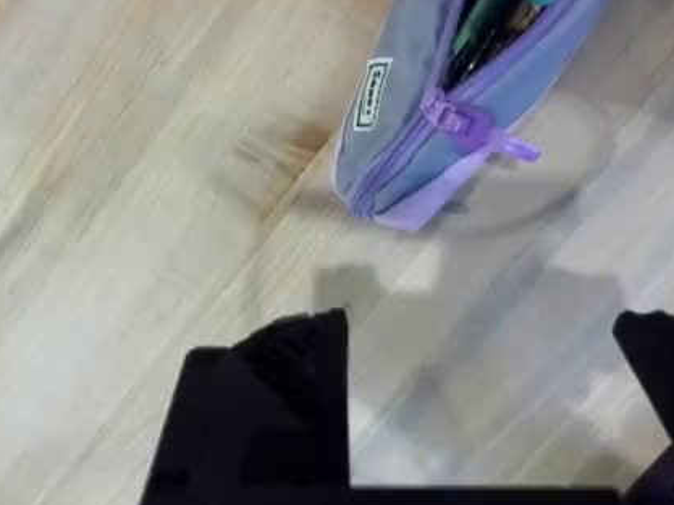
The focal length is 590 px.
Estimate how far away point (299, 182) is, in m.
0.381
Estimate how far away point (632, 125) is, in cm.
35.8
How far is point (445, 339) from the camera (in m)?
0.380
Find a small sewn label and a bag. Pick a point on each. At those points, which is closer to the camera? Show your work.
Small sewn label: pixel (370, 99), depth ~ 31.8 cm
Bag: pixel (424, 131), depth ~ 28.6 cm
Depths: 28.6 < 31.8
Answer: bag
